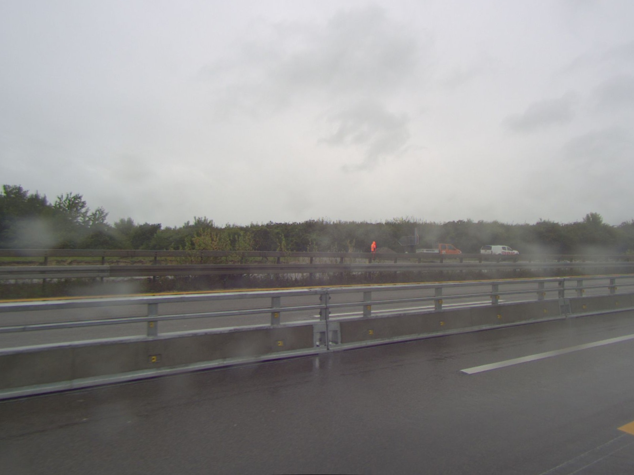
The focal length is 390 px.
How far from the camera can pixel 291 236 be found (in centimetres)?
5937

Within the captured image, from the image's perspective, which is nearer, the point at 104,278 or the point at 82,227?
the point at 104,278

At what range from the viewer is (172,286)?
11506mm

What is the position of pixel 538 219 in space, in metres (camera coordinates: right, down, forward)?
(38.13, -2.96, 66.86)

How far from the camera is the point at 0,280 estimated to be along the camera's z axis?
1013 cm

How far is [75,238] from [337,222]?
3549 centimetres

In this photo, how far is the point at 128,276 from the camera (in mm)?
11950

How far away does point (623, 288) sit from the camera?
11.5 meters

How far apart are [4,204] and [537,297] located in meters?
56.6

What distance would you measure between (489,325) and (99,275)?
34.6ft

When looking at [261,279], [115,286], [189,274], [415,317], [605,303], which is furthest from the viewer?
[261,279]

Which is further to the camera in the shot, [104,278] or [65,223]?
[65,223]

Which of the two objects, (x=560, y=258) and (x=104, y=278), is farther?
(x=104, y=278)

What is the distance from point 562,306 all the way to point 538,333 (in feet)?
4.01

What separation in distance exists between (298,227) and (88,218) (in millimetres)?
28001

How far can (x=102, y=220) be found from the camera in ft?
159

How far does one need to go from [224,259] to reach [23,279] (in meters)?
5.23

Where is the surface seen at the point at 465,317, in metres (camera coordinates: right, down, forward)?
(2.75, 1.43, 7.22)

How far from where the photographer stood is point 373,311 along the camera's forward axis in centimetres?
580

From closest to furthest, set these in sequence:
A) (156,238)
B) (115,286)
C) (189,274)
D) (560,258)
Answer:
1. (560,258)
2. (115,286)
3. (189,274)
4. (156,238)

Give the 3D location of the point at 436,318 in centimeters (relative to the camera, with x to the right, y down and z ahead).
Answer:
(199, 129, 649)

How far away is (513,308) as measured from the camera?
7.32 metres

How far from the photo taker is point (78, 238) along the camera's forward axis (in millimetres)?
45244
